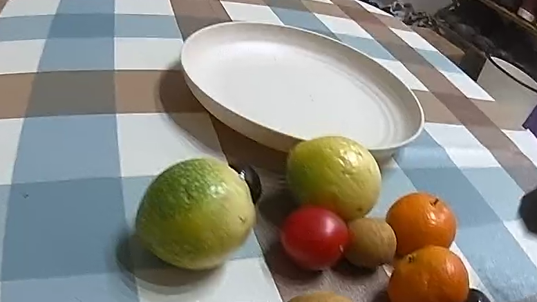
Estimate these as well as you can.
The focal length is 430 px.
[request] Looking at the greener round fruit at (194, 213) and the red tomato at (314, 235), which would be longer if you measured them in real life?
[reply] The greener round fruit.
[request] Horizontal position check: is the red tomato at (314, 235) right or left of the greener round fruit at (194, 213) in the image?
[reply] Right.
[request] If someone slid the orange at (428, 285) over to the greener round fruit at (194, 213), would it travel up or down in the frame?
[reply] Up.
[request] which way would the orange at (428, 285) have to go, left or right, to be in the middle of the frame horizontally?
[reply] Left.
[request] Starting at the orange at (428, 285) in the picture, would you move down or up to reach the red tomato at (314, 235)?
[reply] Up.
